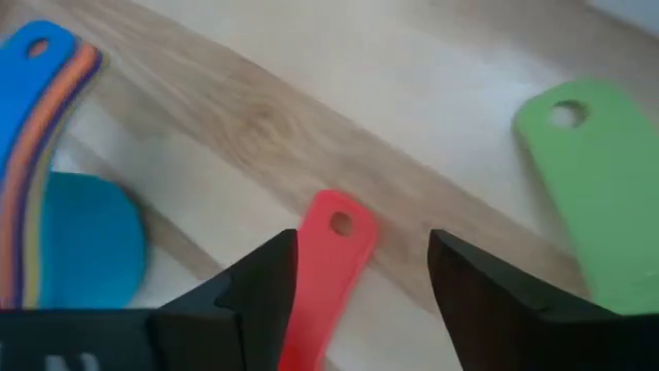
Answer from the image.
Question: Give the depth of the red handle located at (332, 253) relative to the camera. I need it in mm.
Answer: Roughly 141 millimeters

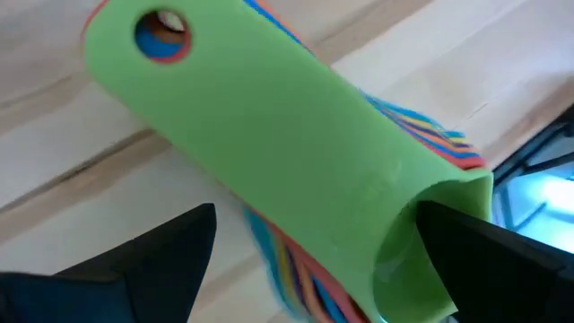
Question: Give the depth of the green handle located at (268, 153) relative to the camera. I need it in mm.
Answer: Roughly 67 millimeters

